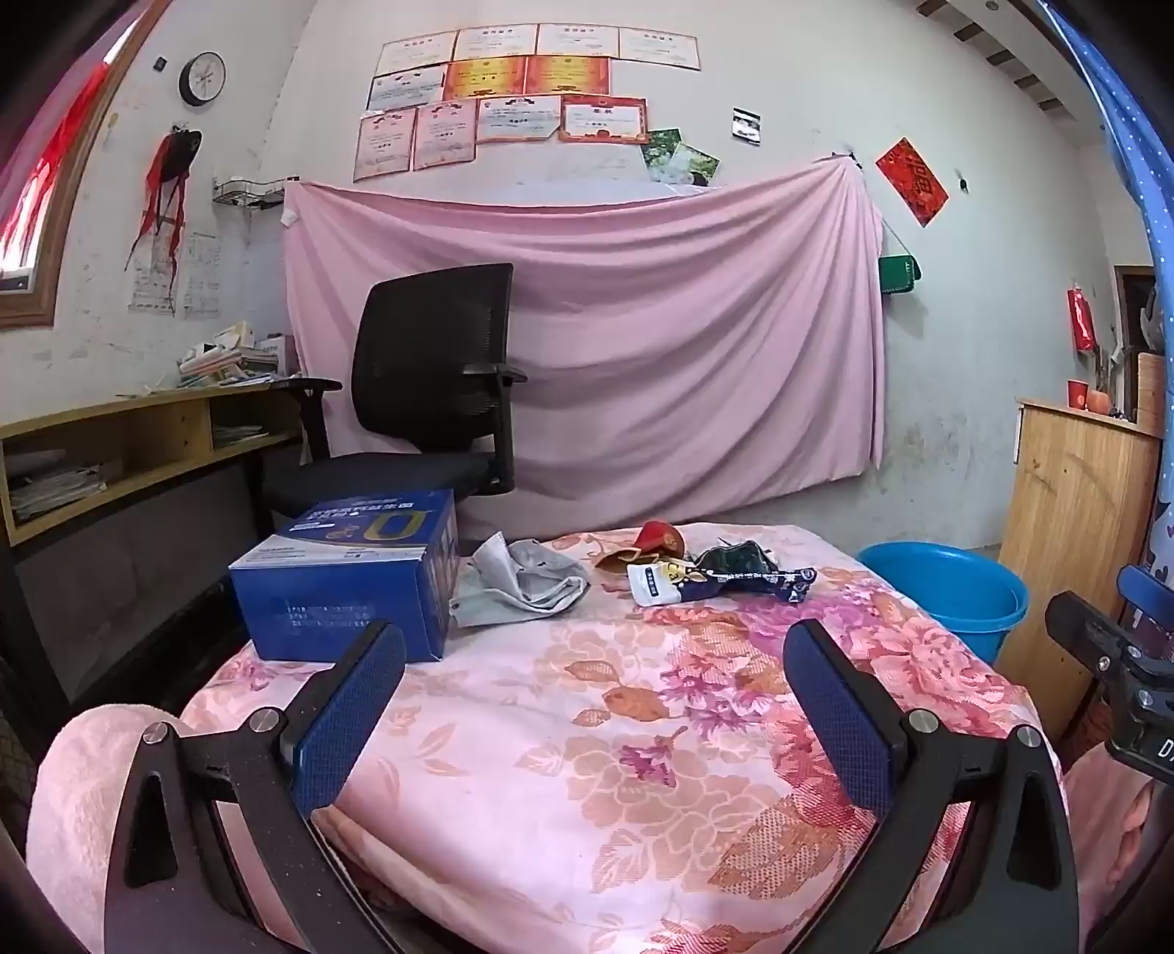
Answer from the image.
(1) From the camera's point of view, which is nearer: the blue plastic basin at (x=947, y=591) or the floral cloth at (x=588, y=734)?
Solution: floral cloth
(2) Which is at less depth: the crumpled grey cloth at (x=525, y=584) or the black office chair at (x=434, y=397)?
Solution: crumpled grey cloth
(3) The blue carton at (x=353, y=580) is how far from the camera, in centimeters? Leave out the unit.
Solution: 24.4
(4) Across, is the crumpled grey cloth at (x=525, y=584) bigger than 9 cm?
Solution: No
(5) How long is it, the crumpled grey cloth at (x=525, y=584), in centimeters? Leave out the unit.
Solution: 9.7
